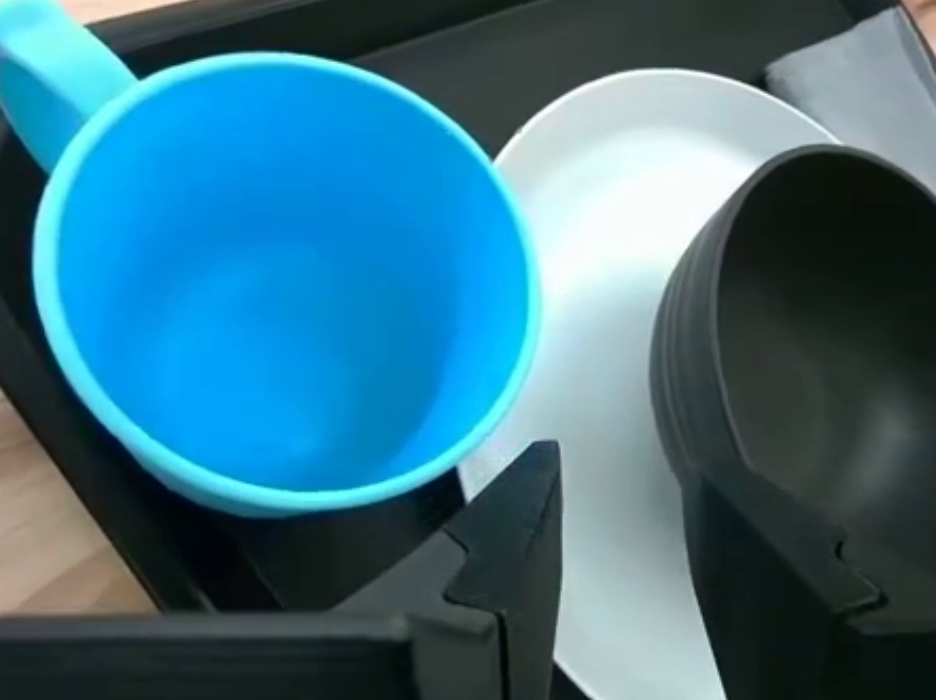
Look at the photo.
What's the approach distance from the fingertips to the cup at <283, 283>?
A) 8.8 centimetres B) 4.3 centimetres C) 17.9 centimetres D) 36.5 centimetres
A)

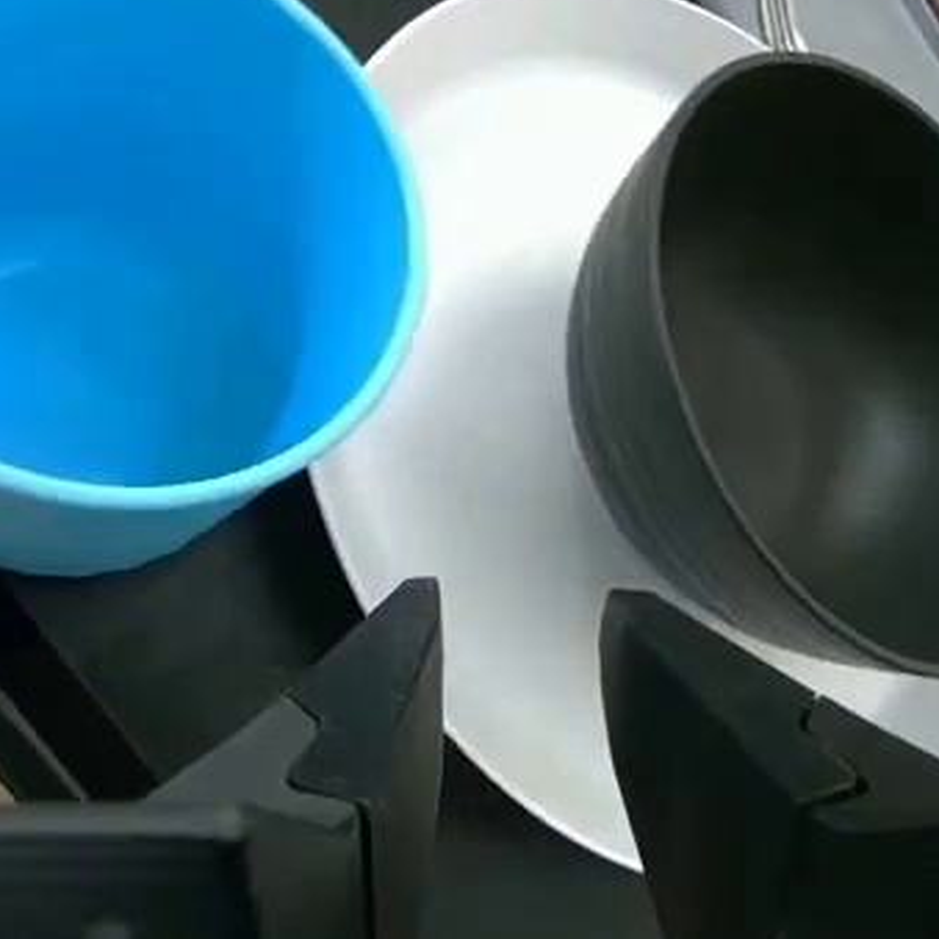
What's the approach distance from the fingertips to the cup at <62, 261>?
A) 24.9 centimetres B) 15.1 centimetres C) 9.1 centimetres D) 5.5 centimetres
C)

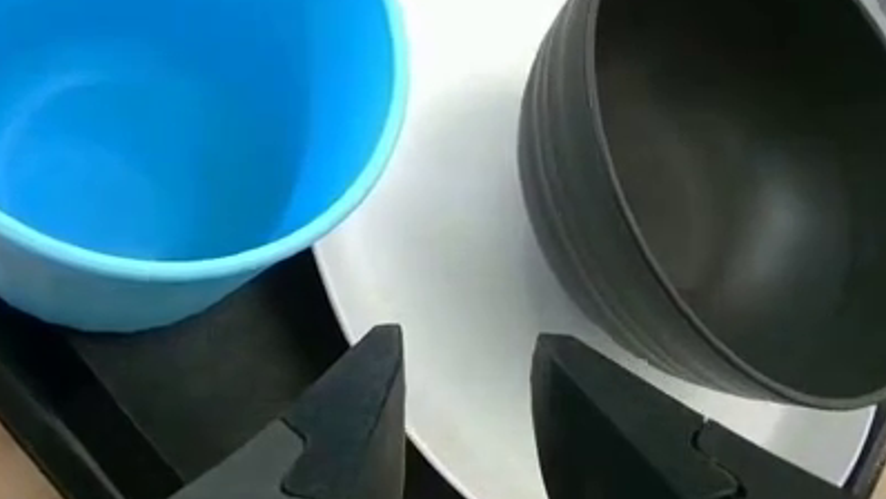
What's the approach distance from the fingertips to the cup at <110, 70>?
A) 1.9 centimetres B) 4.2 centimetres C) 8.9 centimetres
C)

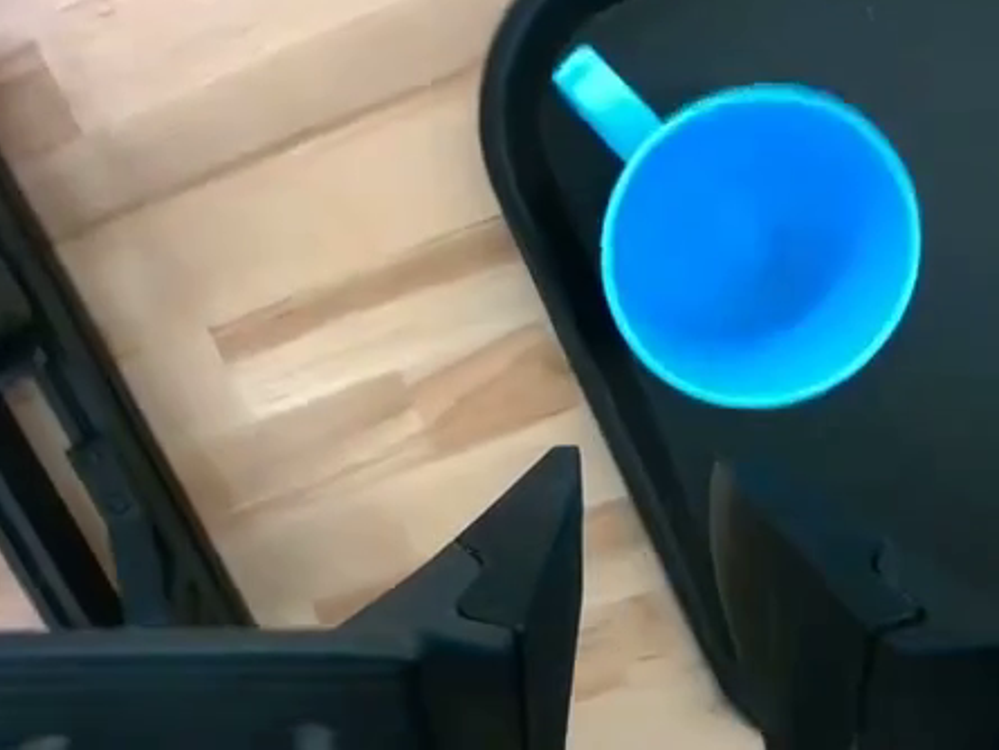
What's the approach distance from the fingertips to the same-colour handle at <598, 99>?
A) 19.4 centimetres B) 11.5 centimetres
B)

